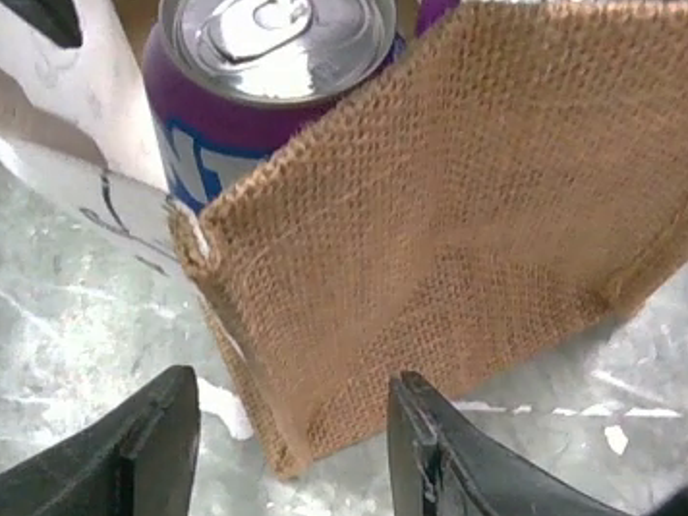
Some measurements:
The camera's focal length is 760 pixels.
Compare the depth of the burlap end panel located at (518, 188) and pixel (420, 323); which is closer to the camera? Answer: the burlap end panel located at (518, 188)
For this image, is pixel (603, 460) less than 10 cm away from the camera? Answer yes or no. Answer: no
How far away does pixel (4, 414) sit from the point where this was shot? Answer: about 26.0 cm
